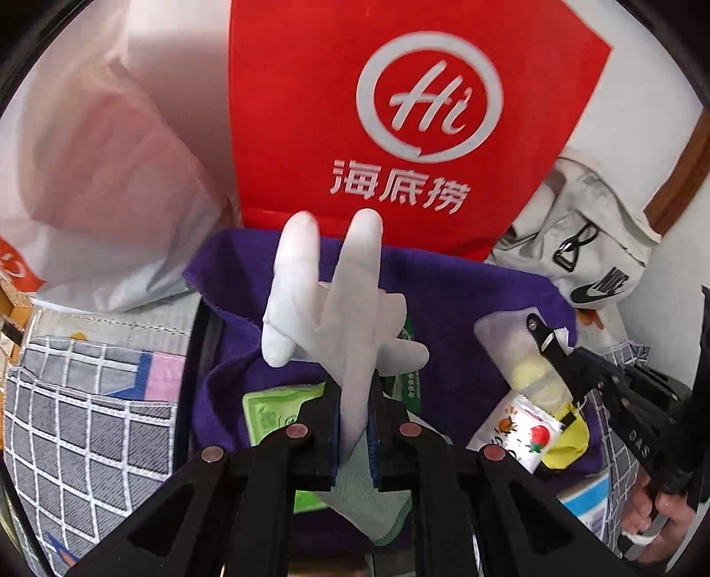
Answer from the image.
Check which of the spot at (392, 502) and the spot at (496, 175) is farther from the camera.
spot at (496, 175)
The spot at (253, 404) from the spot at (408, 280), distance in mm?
153
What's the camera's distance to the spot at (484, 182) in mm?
160
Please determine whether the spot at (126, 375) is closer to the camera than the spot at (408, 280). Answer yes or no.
yes
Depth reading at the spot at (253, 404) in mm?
137
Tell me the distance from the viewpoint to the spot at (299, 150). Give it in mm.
142
